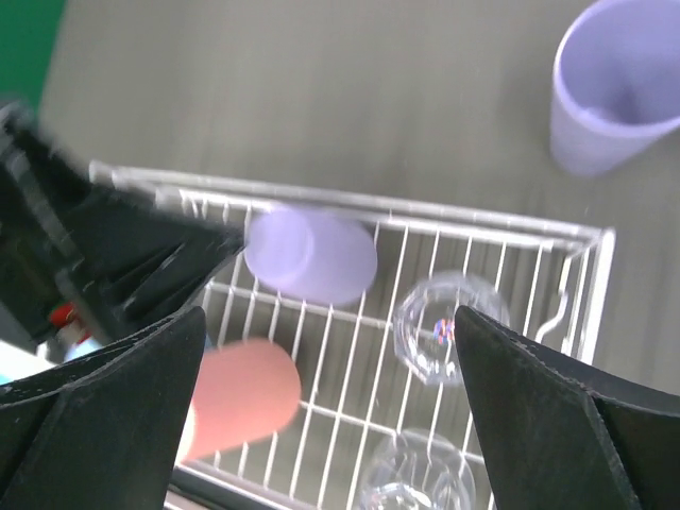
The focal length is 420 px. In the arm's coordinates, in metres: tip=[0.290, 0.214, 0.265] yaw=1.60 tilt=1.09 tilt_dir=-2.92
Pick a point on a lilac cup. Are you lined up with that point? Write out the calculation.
Lilac cup: pixel (315, 255)
Where the gripper would land if lowered vertically: (397, 324)
Gap right in the image ≈ -0.048 m
Gap up in the image ≈ 0.042 m
Image right, in the arm's axes = (cos(yaw), sin(yaw)) = (cos(1.60), sin(1.60)) = (-0.029, 1.000)
Image up, in the arm's axes = (-sin(yaw), cos(yaw)) = (-1.000, -0.029)
Move = gap right × image right + gap up × image up = -0.048 × (-0.029, 1.000) + 0.042 × (-1.000, -0.029) = (-0.041, -0.049) m
Target = tip + move = (0.290, 0.214) + (-0.041, -0.049) = (0.249, 0.165) m
Distance to move = √((-0.041)² + (-0.049)²) = 0.064 m
Lined up (within 0.02 m)? 0.064 ≥ 0.02, so no
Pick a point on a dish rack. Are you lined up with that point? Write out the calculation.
Dish rack: pixel (548, 266)
Where the gripper would land if lowered vertically: (397, 324)
Gap right in the image ≈ 0.107 m
Gap up in the image ≈ 0.050 m
Image right, in the arm's axes = (cos(yaw), sin(yaw)) = (cos(1.60), sin(1.60)) = (-0.029, 1.000)
Image up, in the arm's axes = (-sin(yaw), cos(yaw)) = (-1.000, -0.029)
Move = gap right × image right + gap up × image up = 0.107 × (-0.029, 1.000) + 0.050 × (-1.000, -0.029) = (-0.053, 0.106) m
Target = tip + move = (0.290, 0.214) + (-0.053, 0.106) = (0.237, 0.320) m
Distance to move = √((-0.053)² + 0.106²) = 0.119 m
Lined up (within 0.02 m)? 0.119 ≥ 0.02, so no
